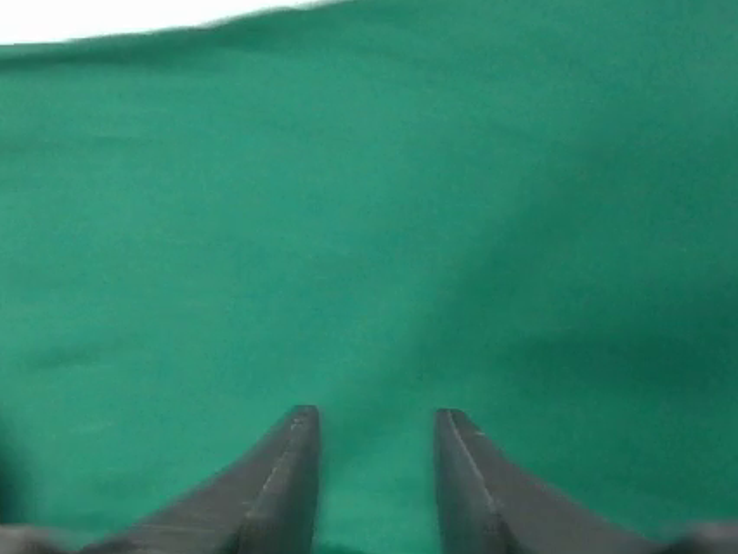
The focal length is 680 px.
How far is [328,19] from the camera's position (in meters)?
0.22

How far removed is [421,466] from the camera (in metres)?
0.22

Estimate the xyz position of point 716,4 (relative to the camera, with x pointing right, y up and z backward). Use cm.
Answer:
(9.5, 7.5, -19.0)

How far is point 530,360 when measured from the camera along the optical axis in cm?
20.7

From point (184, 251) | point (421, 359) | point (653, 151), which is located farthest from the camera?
point (184, 251)

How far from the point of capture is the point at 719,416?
197 mm

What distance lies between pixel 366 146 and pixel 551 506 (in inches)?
6.05

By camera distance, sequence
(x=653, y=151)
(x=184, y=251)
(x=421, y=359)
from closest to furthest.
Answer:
1. (x=653, y=151)
2. (x=421, y=359)
3. (x=184, y=251)

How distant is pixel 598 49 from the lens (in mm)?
199

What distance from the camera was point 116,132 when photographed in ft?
0.81

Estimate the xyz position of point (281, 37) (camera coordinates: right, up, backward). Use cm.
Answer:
(-2.8, 7.7, -22.7)

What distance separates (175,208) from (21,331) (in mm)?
85

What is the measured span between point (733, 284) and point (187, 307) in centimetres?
17.5

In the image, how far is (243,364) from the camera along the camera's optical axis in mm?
237

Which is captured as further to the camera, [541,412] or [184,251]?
[184,251]

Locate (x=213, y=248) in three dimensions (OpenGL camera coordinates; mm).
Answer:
(-53, 10, -238)

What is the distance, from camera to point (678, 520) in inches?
8.09

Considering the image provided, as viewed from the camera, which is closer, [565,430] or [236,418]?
[565,430]

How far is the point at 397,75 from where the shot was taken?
216mm

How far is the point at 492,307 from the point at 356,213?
0.05 meters

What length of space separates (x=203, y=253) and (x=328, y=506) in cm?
9.7

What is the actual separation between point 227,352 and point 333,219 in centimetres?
6.1

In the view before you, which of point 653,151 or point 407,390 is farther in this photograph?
point 407,390
